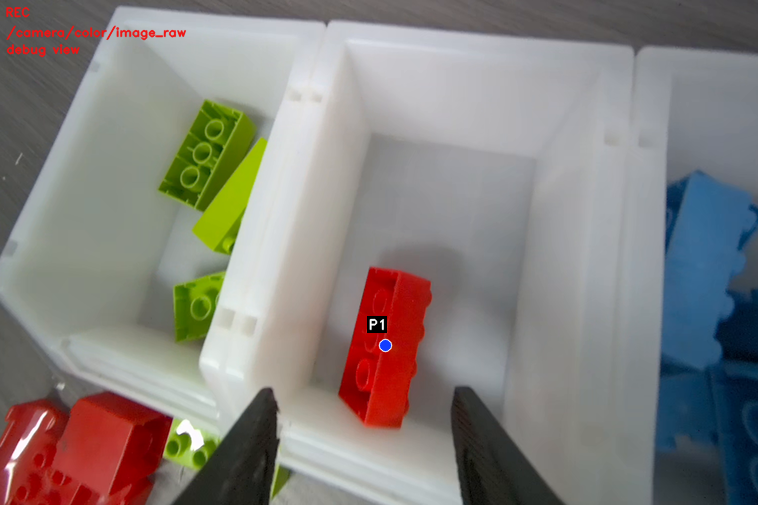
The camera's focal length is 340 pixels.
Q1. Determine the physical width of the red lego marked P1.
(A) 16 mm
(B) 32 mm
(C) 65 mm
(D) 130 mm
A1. B

